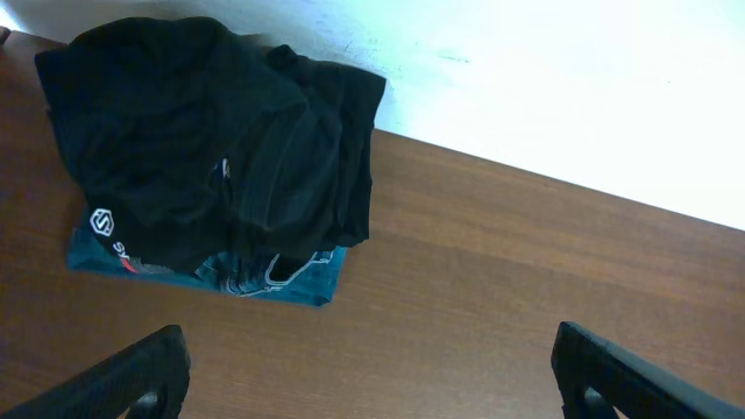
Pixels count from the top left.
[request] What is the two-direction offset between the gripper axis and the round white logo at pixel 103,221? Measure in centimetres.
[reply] Move the gripper 22.7 centimetres to the left and 7.4 centimetres down.
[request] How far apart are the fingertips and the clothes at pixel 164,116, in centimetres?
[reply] Around 26.8 centimetres, I'd say.
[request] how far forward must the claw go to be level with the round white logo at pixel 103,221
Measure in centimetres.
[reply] It's 20.6 centimetres.
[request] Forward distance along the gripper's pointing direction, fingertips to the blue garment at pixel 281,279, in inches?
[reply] 8.9 inches.
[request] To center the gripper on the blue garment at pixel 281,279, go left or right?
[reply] For the blue garment at pixel 281,279, it's left.
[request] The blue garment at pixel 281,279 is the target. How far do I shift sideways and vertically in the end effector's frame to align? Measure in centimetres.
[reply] The in-plane displacement from the gripper axis to the blue garment at pixel 281,279 amounts to 8.9 centimetres to the left and 14.7 centimetres down.
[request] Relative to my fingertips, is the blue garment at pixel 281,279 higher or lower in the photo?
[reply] The blue garment at pixel 281,279 is higher in the photo.
